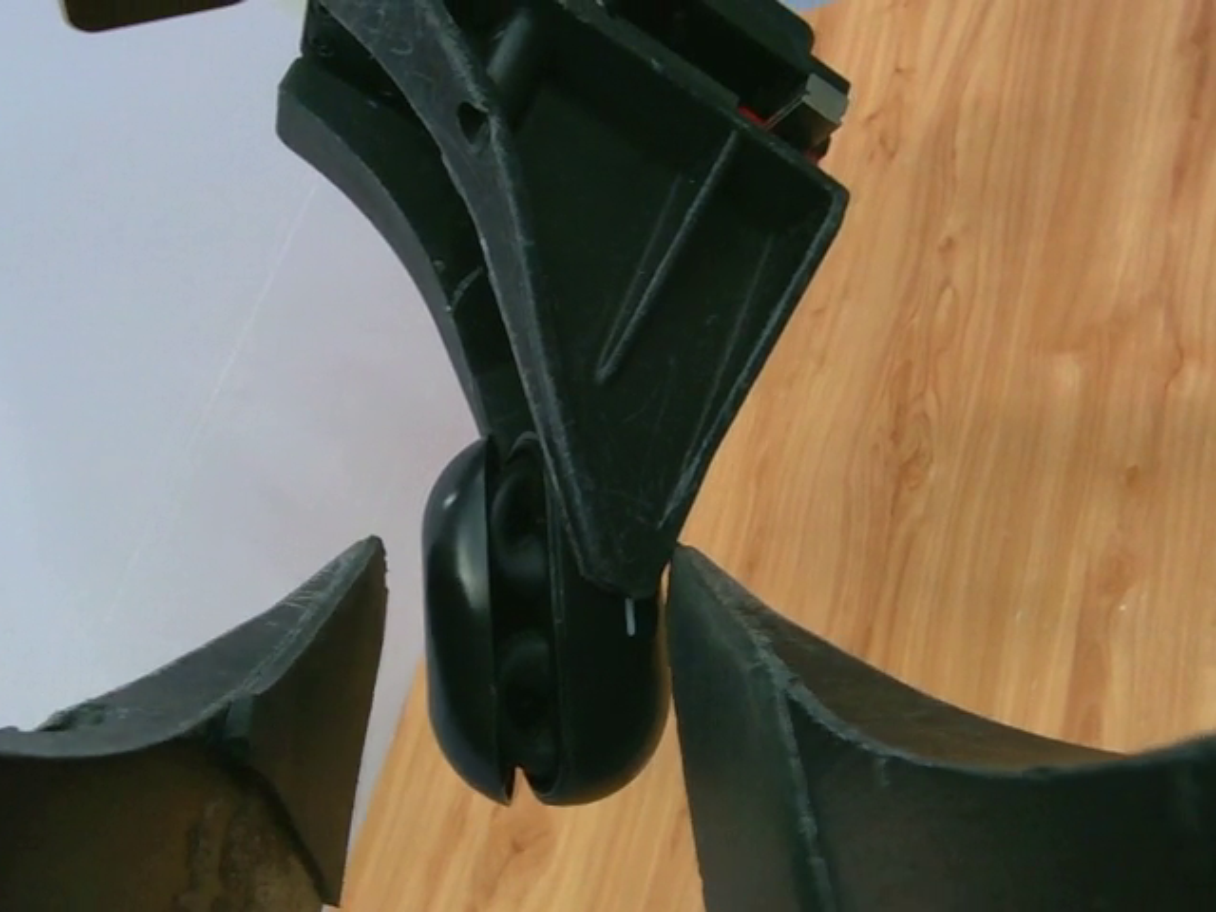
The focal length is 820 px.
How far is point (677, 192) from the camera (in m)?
0.143
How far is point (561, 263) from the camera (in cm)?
13.7
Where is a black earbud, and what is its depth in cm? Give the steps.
Location: (550, 679)
Edges: (538, 452), (553, 801)
Size in the image = sqrt((553 - 538)**2 + (801 - 452)**2) = 349 px
Physical size ~ 6.0 cm
Distance = focal length * physical size / size in the image = 820 * 6.0 / 349 = 14.1 cm
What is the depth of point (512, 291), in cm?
13.7
